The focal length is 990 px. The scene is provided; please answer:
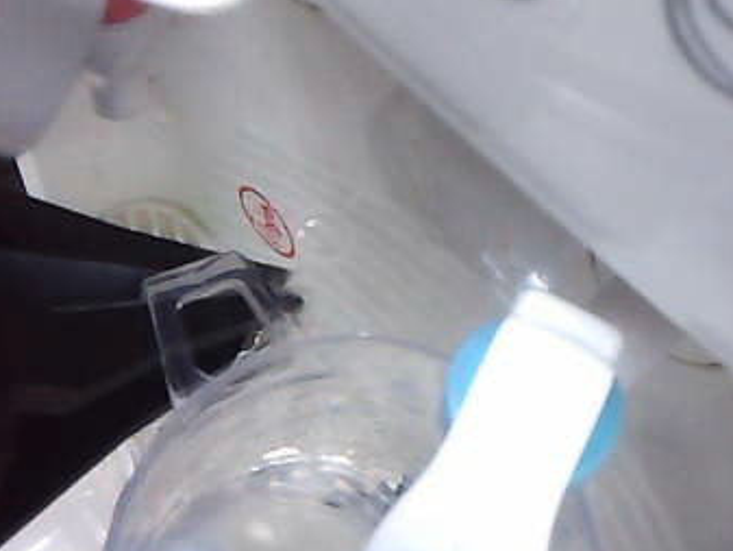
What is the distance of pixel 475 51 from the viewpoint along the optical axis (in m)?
0.10

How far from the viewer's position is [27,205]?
185 mm

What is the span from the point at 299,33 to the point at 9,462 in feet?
0.34

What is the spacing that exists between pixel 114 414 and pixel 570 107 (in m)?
0.12

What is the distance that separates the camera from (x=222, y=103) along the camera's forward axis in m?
0.27

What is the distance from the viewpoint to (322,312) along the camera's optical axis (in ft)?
1.02

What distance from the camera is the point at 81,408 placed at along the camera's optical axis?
171mm

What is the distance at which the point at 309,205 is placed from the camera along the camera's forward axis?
267 millimetres

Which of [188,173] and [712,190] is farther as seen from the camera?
[188,173]

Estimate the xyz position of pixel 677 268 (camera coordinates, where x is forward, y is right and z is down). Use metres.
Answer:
(0.094, 0.030, 0.000)

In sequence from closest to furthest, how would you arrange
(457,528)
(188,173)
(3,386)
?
(457,528) < (3,386) < (188,173)

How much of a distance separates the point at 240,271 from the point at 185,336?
18mm

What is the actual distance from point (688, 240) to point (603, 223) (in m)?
0.01

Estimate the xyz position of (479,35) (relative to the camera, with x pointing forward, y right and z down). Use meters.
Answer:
(0.096, 0.011, -0.024)

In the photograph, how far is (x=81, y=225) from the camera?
0.19 meters

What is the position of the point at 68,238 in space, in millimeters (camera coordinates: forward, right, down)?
(187, -53, -7)

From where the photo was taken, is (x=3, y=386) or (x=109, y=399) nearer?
(x=3, y=386)

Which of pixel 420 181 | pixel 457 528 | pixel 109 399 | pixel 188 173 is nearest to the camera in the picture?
pixel 457 528

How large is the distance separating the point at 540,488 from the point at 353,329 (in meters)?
0.20

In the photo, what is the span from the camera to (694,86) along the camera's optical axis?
0.257ft

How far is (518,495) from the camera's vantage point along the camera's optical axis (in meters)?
0.10

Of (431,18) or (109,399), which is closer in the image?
(431,18)

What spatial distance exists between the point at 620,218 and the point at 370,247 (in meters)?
0.16
